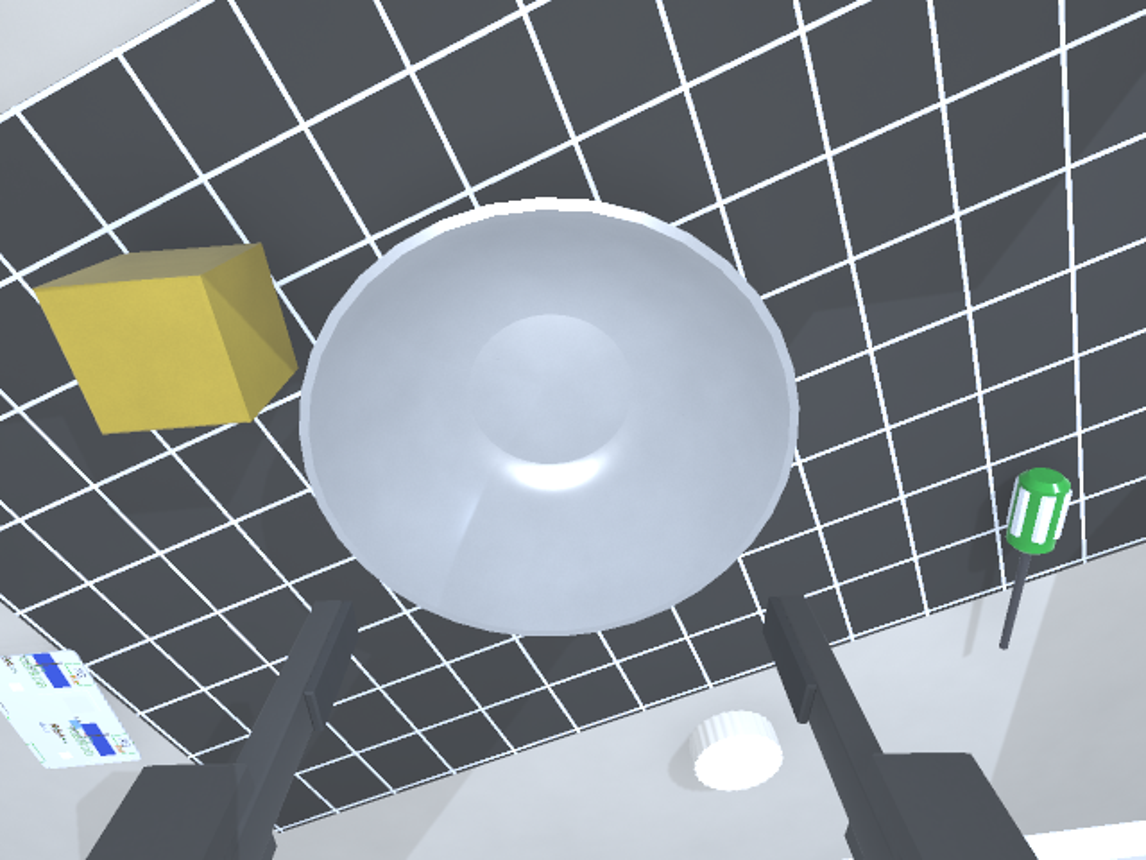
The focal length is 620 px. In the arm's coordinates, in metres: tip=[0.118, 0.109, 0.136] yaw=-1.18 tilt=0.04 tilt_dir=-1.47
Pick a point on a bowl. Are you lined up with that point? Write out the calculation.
Bowl: pixel (548, 416)
Where the gripper would land: (550, 399)
Offset right in the image ≈ -0.001 m
Offset up in the image ≈ -0.008 m
Image right, in the arm's axes = (cos(yaw), sin(yaw)) = (cos(-1.18), sin(-1.18)) = (0.381, -0.925)
Image up, in the arm's axes = (-sin(yaw), cos(yaw)) = (0.925, 0.381)
Move = offset right × image right + offset up × image up = -0.001 × (0.381, -0.925) + (-0.008) × (0.925, 0.381) = (-0.008, -0.002) m
New position = tip + move = (0.118, 0.109) + (-0.008, -0.002) = (0.110, 0.107) m
Length of the move = √((-0.008)² + (-0.002)²) = 0.008 m
Lined up (within 0.02 m)? 0.008 < 0.02, so yes
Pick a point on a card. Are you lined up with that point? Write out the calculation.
Card: pixel (61, 712)
Where the gripper would land: (550, 399)
Offset right in the image ≈ -0.259 m
Offset up in the image ≈ -0.179 m
Image right, in the arm's axes = (cos(yaw), sin(yaw)) = (cos(-1.18), sin(-1.18)) = (0.381, -0.925)
Image up, in the arm's axes = (-sin(yaw), cos(yaw)) = (0.925, 0.381)
Move = offset right × image right + offset up × image up = -0.259 × (0.381, -0.925) + (-0.179) × (0.925, 0.381) = (-0.264, 0.171) m
New position = tip + move = (0.118, 0.109) + (-0.264, 0.171) = (-0.146, 0.280) m
Length of the move = √((-0.264)² + 0.171²) = 0.315 m
Lined up (within 0.02 m)? 0.315 ≥ 0.02, so no
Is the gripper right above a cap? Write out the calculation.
Cap: pixel (735, 751)
Where the gripper would land: (550, 399)
Offset right in the image ≈ 0.102 m
Offset up in the image ≈ -0.219 m
Image right, in the arm's axes = (cos(yaw), sin(yaw)) = (cos(-1.18), sin(-1.18)) = (0.381, -0.925)
Image up, in the arm's axes = (-sin(yaw), cos(yaw)) = (0.925, 0.381)
Move = offset right × image right + offset up × image up = 0.102 × (0.381, -0.925) + (-0.219) × (0.925, 0.381) = (-0.164, -0.178) m
New position = tip + move = (0.118, 0.109) + (-0.164, -0.178) = (-0.046, -0.069) m
Length of the move = √((-0.164)² + (-0.178)²) = 0.242 m
Lined up (within 0.02 m)? 0.242 ≥ 0.02, so no
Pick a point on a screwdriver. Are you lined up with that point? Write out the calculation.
Screwdriver: pixel (1034, 527)
Where the gripper would land: (550, 399)
Offset right in the image ≈ 0.219 m
Offset up in the image ≈ -0.062 m
Image right, in the arm's axes = (cos(yaw), sin(yaw)) = (cos(-1.18), sin(-1.18)) = (0.381, -0.925)
Image up, in the arm's axes = (-sin(yaw), cos(yaw)) = (0.925, 0.381)
Move = offset right × image right + offset up × image up = 0.219 × (0.381, -0.925) + (-0.062) × (0.925, 0.381) = (0.026, -0.226) m
New position = tip + move = (0.118, 0.109) + (0.026, -0.226) = (0.144, -0.117) m
Length of the move = √(0.026² + (-0.226)²) = 0.227 m
Lined up (within 0.02 m)? 0.227 ≥ 0.02, so no
